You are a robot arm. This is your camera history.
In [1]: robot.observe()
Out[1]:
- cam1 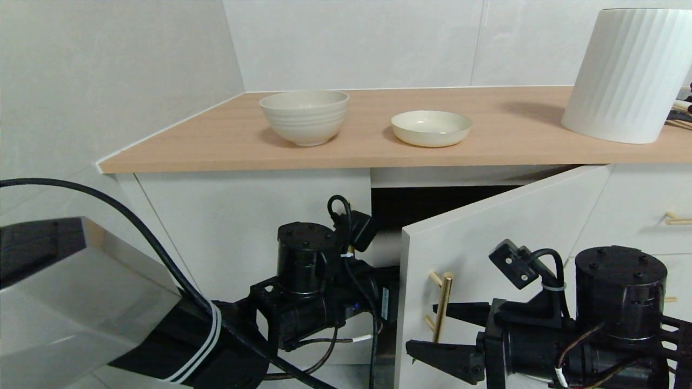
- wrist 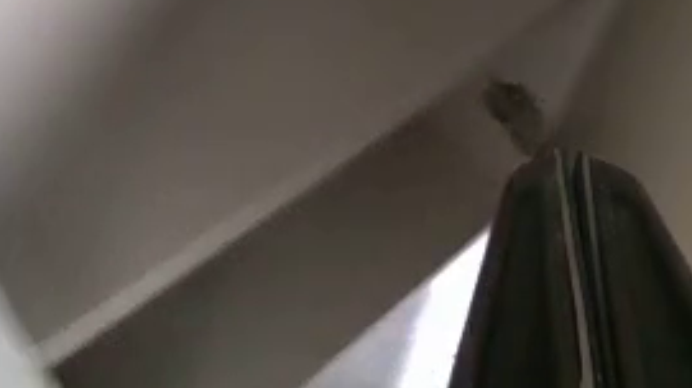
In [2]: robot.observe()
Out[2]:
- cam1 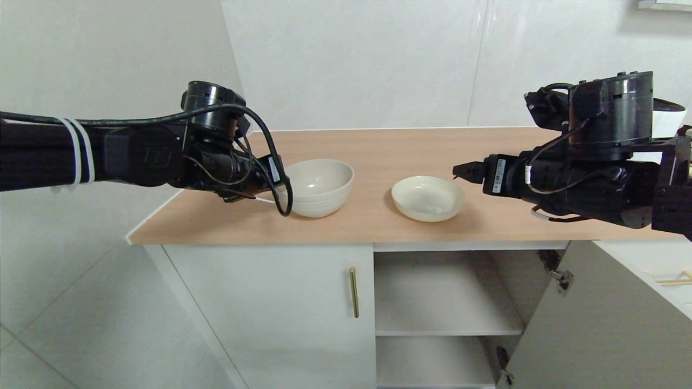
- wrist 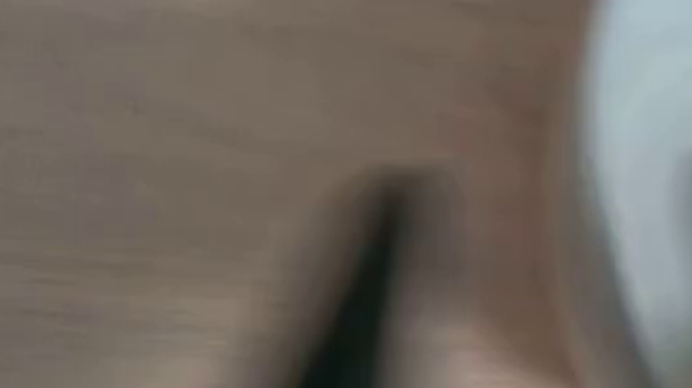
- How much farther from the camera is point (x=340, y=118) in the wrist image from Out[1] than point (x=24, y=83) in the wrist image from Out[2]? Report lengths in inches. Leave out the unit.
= 9.5
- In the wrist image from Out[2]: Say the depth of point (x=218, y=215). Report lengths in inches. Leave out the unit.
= 7.0
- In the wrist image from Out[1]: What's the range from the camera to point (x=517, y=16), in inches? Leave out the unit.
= 18.4
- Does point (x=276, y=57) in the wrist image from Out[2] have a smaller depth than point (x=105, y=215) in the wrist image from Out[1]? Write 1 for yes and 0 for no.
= 1
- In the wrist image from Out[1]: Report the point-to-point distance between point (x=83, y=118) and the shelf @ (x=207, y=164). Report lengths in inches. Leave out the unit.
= 2.2
